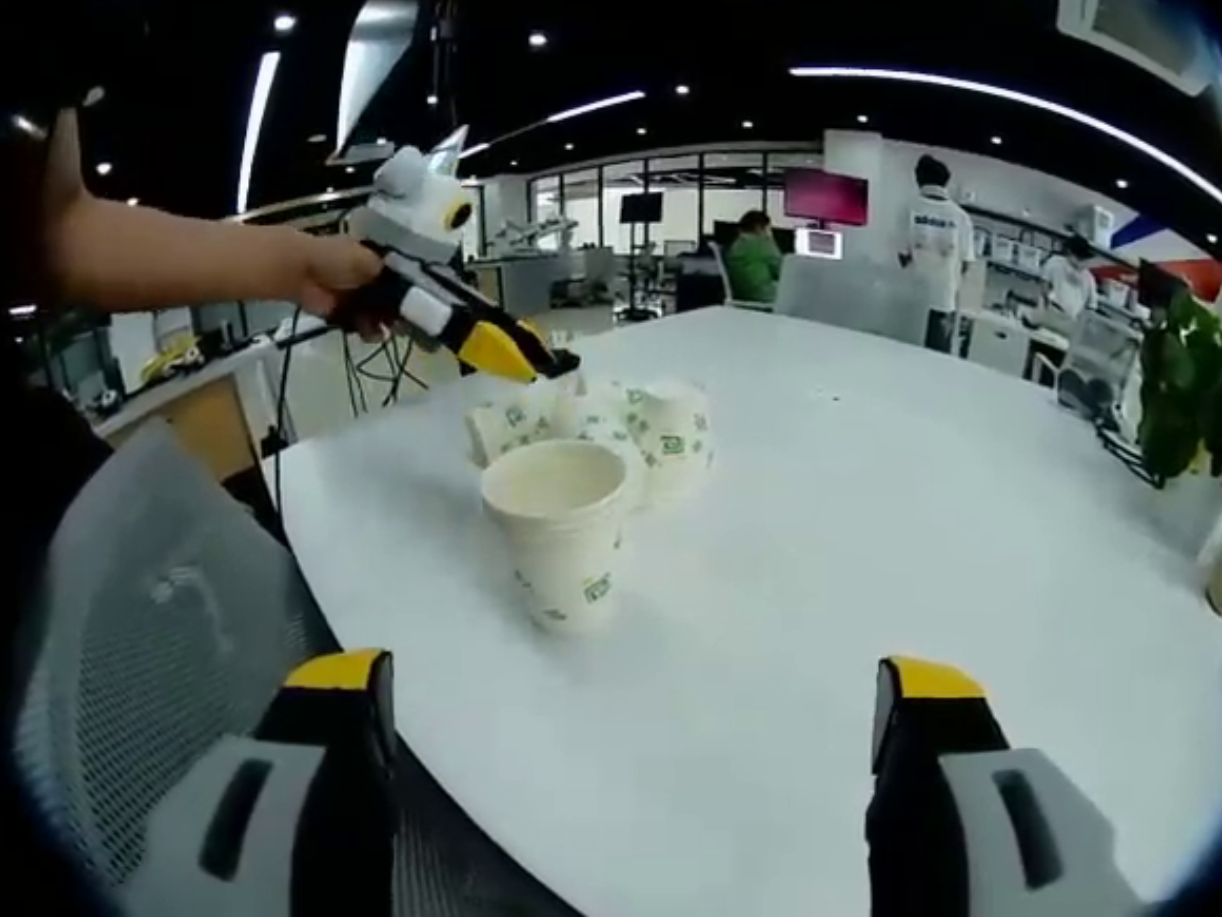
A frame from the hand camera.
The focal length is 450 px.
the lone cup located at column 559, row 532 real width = 61 millimetres.
